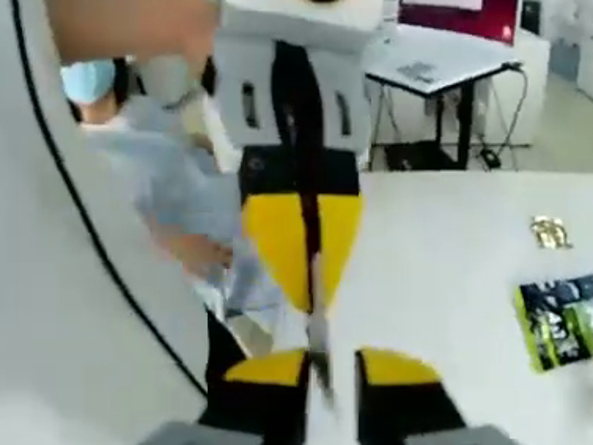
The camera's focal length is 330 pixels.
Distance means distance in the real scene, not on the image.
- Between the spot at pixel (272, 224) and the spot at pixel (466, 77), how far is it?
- 18.3 inches
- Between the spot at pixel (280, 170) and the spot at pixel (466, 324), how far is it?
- 12.1 inches
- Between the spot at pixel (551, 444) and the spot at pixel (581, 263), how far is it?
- 10.4 inches
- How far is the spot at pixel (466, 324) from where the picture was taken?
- 12.8 inches
